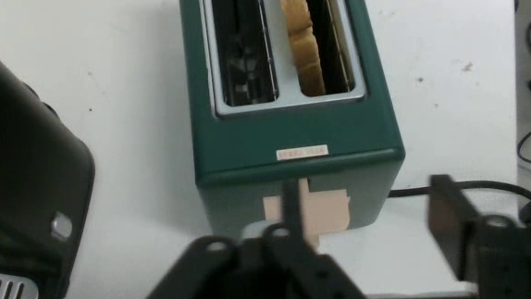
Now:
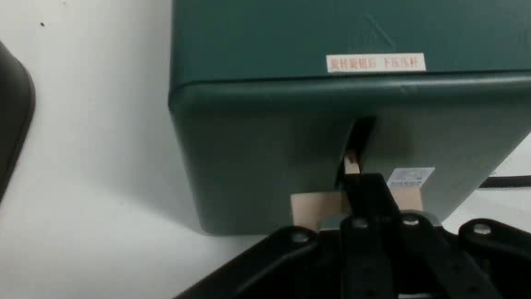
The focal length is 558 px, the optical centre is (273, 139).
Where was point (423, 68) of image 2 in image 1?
[326, 152]
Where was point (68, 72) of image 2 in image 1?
[113, 143]
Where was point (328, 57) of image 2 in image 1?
[277, 151]
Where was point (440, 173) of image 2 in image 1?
[355, 198]
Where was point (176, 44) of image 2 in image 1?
[197, 151]
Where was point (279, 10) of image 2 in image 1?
[250, 127]
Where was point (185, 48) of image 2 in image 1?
[202, 153]
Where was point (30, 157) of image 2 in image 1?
[95, 205]
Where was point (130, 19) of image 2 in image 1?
[151, 100]
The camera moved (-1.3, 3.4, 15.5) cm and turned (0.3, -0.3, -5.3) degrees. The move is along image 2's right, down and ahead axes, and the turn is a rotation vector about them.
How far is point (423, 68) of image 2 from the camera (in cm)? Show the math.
Same point in image 1: (326, 152)
Lens distortion: small
Corrected for the turn = (326, 152) rotated by (-0.3, 0.3, 5.3) degrees = (327, 160)
Disparity in x = 327 - 423 = -96 px
Pixels from centre = 327 - 273 = 54 px
Depth = (focal length × move right - pixels from centre × move ahead) / disparity = (558 × (-1.3) - 54 × 15.5) / (-96) = (-725.4 - 837) / (-96) = -1562.4 / (-96) = 16.3 cm
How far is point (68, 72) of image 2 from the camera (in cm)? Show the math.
Same point in image 1: (113, 143)
Lens distortion: small
Corrected for the turn = (113, 143) rotated by (-0.3, 0.3, 5.3) degrees = (116, 131)
Disparity in y = 131 - 72 = 59 px
Pixels from centre = 131 - 139 = -8 px
Depth = (focal length × move down - pixels from centre × move ahead) / disparity = (558 × 3.4 - (-8) × 15.5) / 59 = (1897.2 - (-124)) / 59 = 2021.2 / 59 = 34.3 cm
